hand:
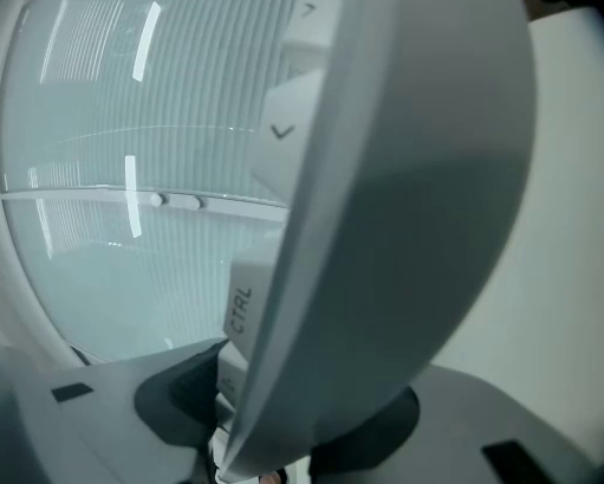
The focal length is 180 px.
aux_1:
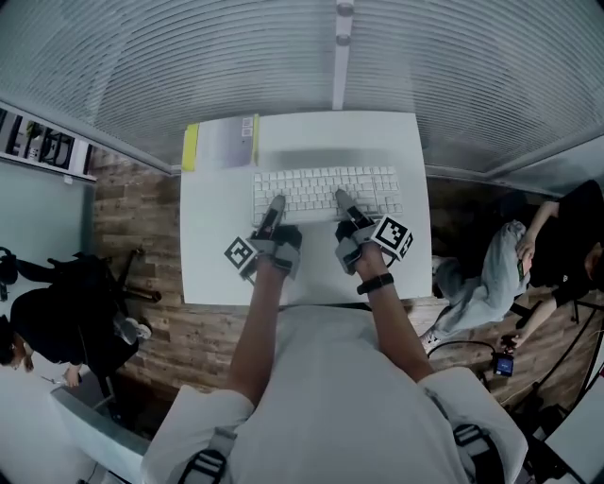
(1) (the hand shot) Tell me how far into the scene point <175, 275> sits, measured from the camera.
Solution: around 15.6 inches
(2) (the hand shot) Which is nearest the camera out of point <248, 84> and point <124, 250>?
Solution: point <248, 84>
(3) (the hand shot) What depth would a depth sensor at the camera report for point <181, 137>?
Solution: around 10.8 inches
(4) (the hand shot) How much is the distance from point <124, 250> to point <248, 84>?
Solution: around 19.5 inches
